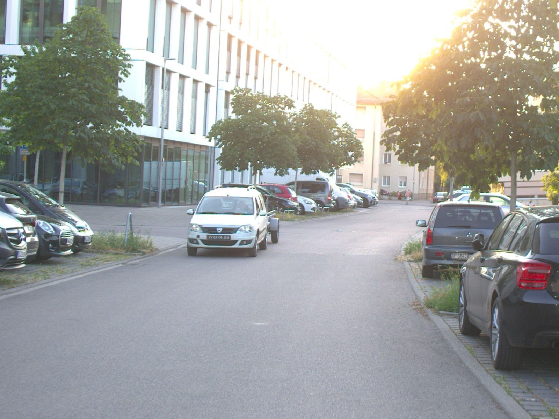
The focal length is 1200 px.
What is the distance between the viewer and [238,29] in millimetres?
70313

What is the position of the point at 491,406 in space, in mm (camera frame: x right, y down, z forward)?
(1584, 1464, 8951)

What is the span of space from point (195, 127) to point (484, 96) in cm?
4706

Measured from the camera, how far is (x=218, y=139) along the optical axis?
66.9 m

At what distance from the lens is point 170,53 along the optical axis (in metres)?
57.4

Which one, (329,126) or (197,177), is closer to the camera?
(329,126)

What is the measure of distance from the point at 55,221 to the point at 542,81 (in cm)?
1154

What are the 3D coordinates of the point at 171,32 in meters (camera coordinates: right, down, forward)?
(-5.17, -8.42, 57.44)

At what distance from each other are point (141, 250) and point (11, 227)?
10430 millimetres

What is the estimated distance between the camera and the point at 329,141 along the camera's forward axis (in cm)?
6381

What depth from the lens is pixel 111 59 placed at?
2878cm

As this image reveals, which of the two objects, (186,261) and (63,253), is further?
(186,261)

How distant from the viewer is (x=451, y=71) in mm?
15781

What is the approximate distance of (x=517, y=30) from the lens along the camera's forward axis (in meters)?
16.5

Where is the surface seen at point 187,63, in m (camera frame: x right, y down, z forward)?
(-4.64, -7.29, 60.08)

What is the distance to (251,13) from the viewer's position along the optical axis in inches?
2880

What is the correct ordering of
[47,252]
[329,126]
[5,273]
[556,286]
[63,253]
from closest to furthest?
[556,286]
[5,273]
[47,252]
[63,253]
[329,126]

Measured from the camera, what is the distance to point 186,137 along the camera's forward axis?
60.4 m

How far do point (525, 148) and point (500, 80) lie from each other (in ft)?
3.61

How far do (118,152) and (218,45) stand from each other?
4030cm

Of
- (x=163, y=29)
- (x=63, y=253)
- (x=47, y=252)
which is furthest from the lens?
(x=163, y=29)

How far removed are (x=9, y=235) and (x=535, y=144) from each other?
26.2 feet
